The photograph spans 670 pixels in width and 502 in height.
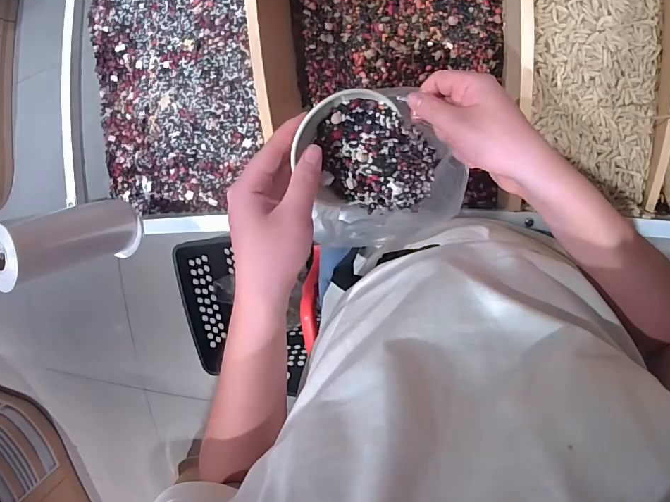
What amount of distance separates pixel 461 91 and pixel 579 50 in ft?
0.68

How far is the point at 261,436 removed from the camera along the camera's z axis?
371 mm

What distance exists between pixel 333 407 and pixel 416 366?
63mm

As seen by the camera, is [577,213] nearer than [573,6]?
Yes

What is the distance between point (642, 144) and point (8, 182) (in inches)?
93.03

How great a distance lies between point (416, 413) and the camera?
0.25 metres

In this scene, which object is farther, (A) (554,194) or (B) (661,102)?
(B) (661,102)

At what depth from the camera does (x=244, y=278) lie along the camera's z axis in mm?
349

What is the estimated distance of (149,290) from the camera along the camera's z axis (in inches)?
64.25

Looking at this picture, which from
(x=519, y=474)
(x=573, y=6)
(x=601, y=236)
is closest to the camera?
(x=519, y=474)

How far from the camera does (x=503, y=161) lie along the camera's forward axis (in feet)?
1.04

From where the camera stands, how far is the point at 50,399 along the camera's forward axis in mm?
1902

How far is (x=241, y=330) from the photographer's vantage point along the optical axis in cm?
35.6

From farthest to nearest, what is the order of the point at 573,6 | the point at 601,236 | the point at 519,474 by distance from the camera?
the point at 573,6, the point at 601,236, the point at 519,474

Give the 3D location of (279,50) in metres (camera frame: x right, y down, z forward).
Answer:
(-0.073, -0.257, 0.509)

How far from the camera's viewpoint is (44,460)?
1863 mm

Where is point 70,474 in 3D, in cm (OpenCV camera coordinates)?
(-163.3, 130.4, 199.2)

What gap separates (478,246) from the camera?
0.35 m

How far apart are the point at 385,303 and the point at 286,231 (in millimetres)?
97

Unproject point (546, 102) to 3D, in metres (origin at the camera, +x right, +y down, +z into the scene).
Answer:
(0.260, -0.190, 0.469)

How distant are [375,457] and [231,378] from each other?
181 millimetres

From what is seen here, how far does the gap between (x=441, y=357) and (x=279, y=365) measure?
0.16 m
